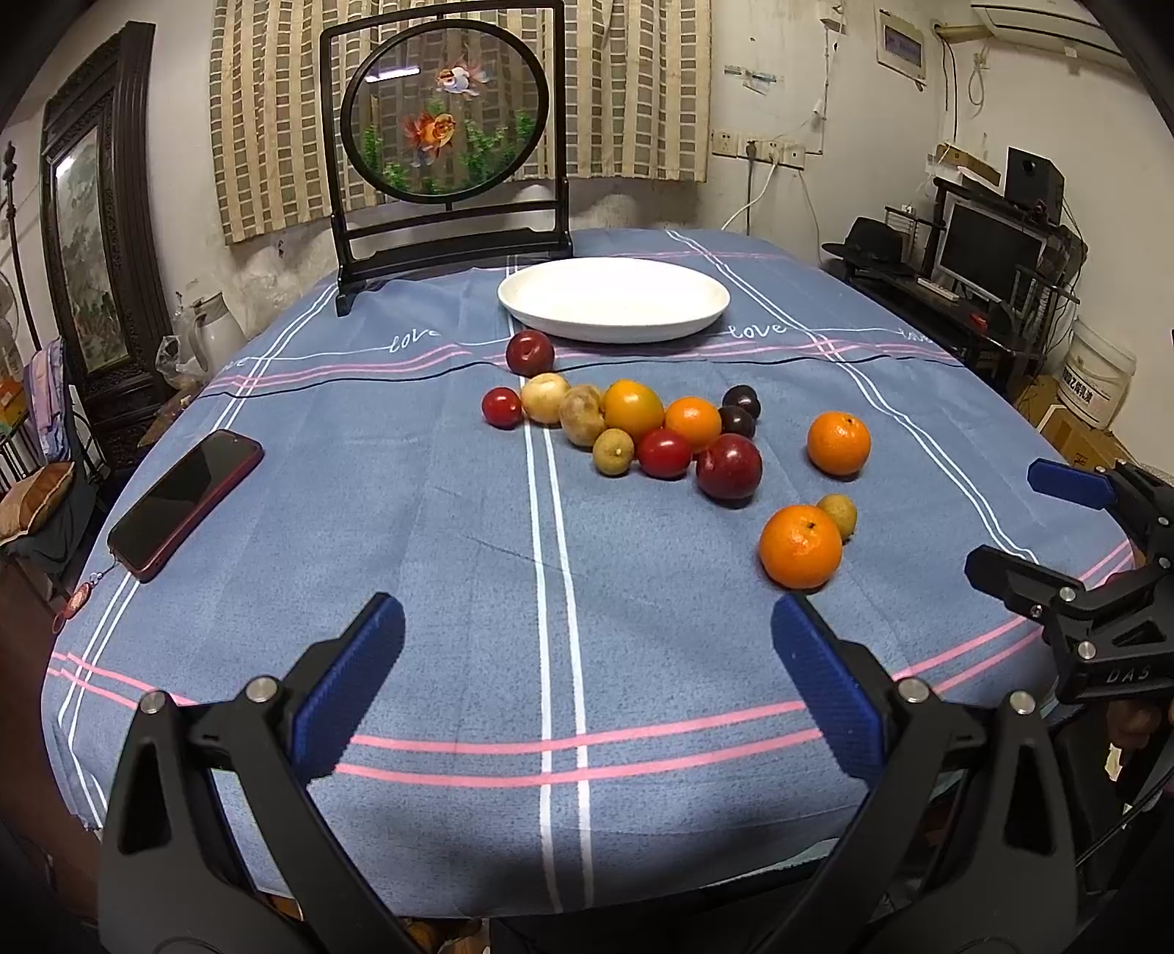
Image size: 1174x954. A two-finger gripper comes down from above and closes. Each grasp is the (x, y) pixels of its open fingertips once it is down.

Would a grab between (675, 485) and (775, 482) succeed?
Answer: Yes

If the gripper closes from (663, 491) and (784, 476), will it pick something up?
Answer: Yes

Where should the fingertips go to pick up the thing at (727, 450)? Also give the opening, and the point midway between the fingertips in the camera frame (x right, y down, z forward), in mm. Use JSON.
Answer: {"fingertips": [[674, 477], [775, 481]], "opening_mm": 63, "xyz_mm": [83, 8, 260]}

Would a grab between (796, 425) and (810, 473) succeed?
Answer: No

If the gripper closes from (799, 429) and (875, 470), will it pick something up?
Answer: Yes

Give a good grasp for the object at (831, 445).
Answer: [[787, 437], [880, 464]]

